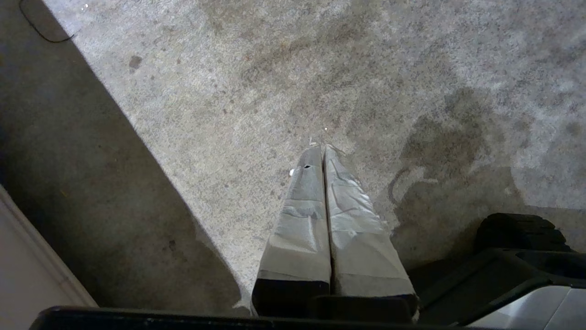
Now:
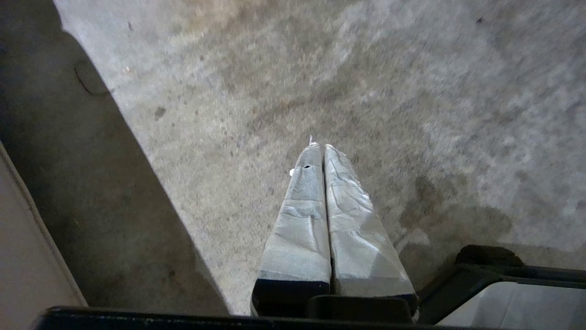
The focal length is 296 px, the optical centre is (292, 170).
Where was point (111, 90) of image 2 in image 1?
[72, 36]
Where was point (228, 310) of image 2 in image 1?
[233, 277]
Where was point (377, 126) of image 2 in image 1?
[399, 73]
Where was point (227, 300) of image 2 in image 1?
[232, 268]
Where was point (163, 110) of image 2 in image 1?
[138, 59]
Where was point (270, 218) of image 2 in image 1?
[273, 184]
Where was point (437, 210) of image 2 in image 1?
[465, 172]
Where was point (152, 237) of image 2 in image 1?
[146, 206]
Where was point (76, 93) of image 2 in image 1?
[30, 41]
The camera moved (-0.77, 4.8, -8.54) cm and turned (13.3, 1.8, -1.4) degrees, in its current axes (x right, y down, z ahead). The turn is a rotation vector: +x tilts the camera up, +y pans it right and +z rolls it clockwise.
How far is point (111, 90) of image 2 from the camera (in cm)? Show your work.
Same point in image 1: (72, 36)
Lens distortion: small
With the camera's turn undone = (72, 36) rotated by (-13.3, -1.8, 1.4) degrees = (77, 105)
Disparity in x = 77 - 111 = -34 px
Pixels from centre = 77 - 292 = -215 px
Depth = (focal length * move right - pixels from centre * move ahead) / disparity = (296 * (-0.77) - (-215) * (-8.54)) / (-34) = (-227.92 - 1836.1) / (-34) = -2064.02 / (-34) = 60.7 cm
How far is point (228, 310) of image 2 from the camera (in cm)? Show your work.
Same point in image 1: (233, 277)
Lens distortion: small
With the camera's turn undone = (233, 277) rotated by (-13.3, -1.8, 1.4) degrees = (211, 363)
Disparity in y = 363 - 310 = 53 px
Pixels from centre = 363 - 170 = 193 px
Depth = (focal length * move down - pixels from centre * move ahead) / disparity = (296 * 4.8 - 193 * (-8.54)) / 53 = (1420.8 - (-1648.22)) / 53 = 3069.02 / 53 = 57.9 cm
